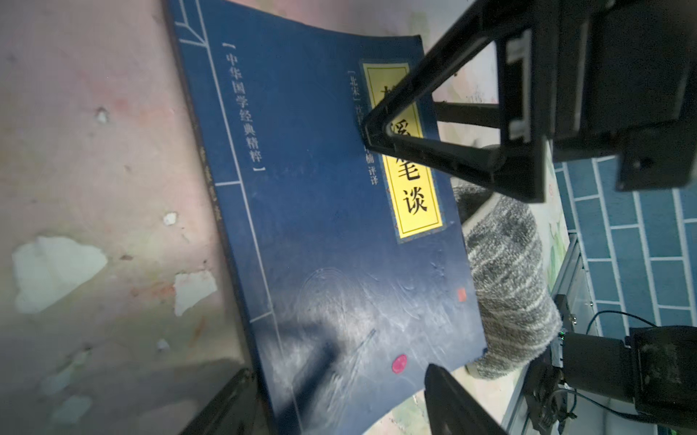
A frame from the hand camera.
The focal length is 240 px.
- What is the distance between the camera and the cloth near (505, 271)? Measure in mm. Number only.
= 166
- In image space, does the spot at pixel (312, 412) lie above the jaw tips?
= no
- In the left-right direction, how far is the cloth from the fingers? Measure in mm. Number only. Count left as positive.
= -112
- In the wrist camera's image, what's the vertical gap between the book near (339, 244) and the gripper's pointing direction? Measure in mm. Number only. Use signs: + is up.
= 30
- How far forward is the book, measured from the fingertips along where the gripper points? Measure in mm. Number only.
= 39
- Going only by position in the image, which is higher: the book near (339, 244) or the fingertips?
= the book near (339, 244)
